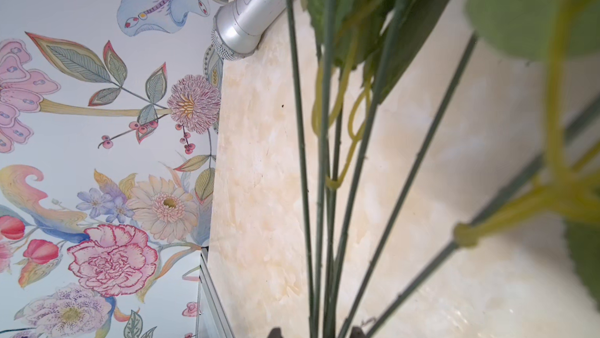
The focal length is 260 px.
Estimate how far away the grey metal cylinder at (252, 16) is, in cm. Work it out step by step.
Real size ≈ 3.9 cm
Edge pixels: (232, 1), (267, 27)
Size in the image = √((267 - 232)² + (27 - 1)²) = 44 px
Distance = focal length × real size / size in the image = 260 × 3.9 / 44 = 23.0 cm
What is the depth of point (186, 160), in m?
0.485
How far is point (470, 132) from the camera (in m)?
0.118
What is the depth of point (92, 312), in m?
0.506
